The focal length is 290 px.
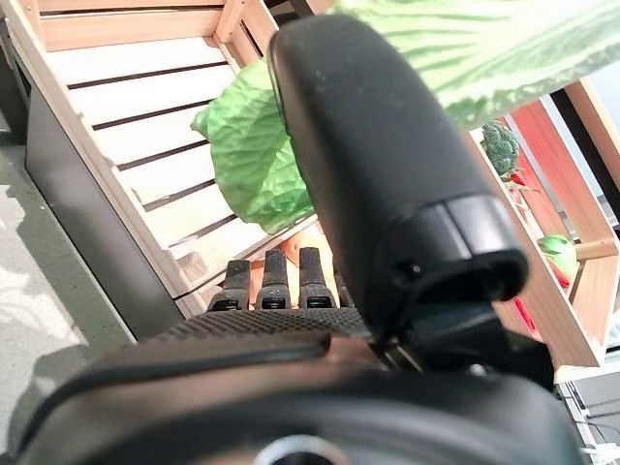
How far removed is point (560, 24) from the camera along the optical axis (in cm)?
11.3

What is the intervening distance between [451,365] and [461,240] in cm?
2.4

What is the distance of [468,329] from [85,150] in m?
0.425

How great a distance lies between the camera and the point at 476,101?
4.70 inches

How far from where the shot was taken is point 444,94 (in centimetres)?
11.4

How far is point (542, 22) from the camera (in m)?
0.114

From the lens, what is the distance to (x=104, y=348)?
61.6cm

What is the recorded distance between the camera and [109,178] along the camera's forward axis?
1.105 ft

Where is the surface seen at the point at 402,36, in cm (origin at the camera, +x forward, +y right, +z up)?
(11.1, 3.6, 7.3)

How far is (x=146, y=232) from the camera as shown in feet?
1.103

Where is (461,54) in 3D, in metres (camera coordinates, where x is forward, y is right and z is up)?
(0.114, 0.061, 0.068)

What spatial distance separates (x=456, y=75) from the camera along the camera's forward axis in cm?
11.5
